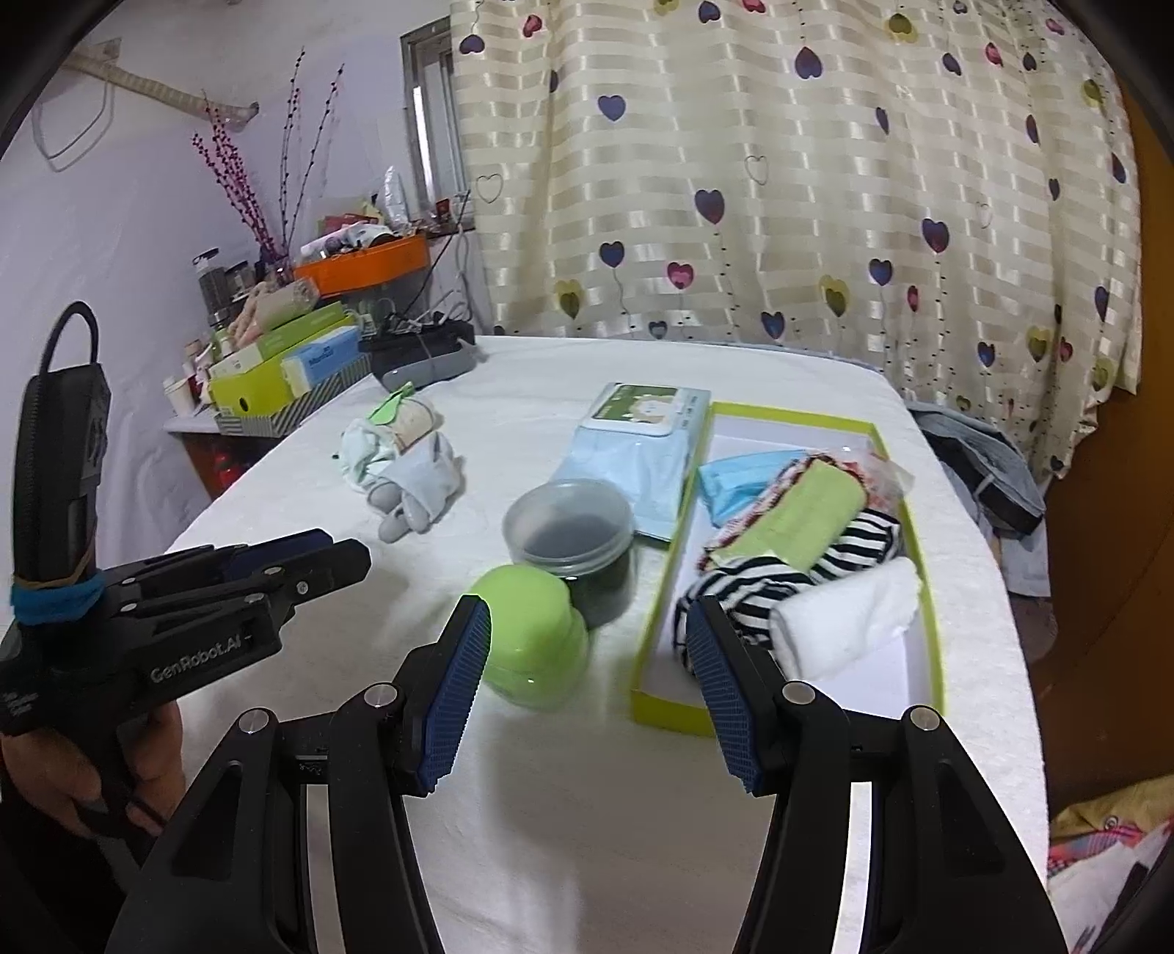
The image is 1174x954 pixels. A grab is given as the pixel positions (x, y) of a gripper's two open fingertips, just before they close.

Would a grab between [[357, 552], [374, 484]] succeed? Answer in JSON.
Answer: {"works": false, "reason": "slips"}

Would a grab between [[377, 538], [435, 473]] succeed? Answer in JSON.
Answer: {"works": false, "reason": "finger_hits_object"}

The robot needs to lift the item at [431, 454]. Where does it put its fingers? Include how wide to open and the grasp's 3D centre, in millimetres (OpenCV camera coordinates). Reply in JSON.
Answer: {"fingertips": [[363, 509], [456, 498]], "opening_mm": 82, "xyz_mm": [-137, 9, 335]}

